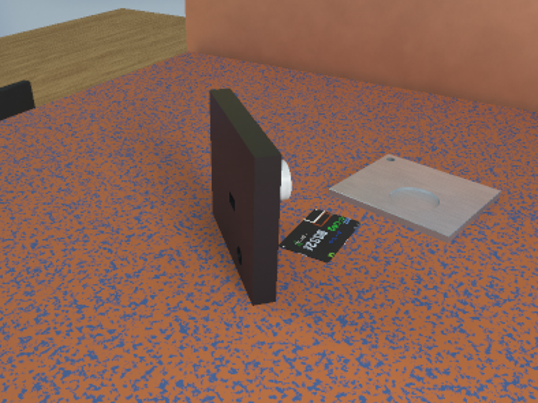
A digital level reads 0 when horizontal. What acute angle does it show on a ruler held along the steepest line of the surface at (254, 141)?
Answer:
1 degree
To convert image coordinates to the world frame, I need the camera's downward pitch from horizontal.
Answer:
30 degrees
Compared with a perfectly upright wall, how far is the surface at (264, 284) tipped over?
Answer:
0 degrees
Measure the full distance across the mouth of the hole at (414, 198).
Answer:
0.054 m
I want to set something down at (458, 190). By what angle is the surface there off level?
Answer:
0 degrees
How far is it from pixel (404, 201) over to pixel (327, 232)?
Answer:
0.111 m
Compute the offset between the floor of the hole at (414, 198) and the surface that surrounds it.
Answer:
0.004 m
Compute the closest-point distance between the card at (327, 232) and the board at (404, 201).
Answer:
0.026 m
